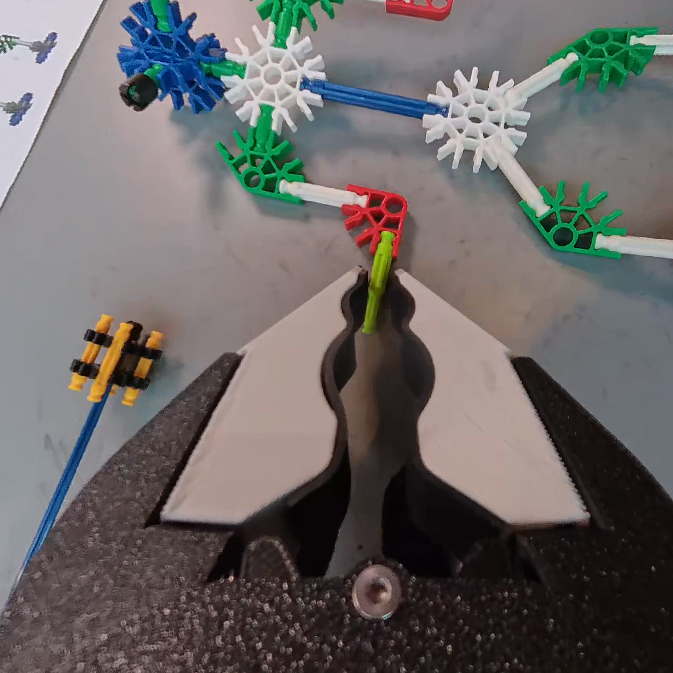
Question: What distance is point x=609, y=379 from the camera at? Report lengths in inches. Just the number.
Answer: 5.3

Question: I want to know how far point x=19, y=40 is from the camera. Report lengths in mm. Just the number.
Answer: 202

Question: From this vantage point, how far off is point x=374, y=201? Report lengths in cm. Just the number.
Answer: 15.9

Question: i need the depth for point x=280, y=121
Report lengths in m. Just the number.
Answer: 0.160

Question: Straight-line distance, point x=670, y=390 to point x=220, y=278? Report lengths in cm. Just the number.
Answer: 16.2

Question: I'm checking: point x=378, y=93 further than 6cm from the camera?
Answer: Yes

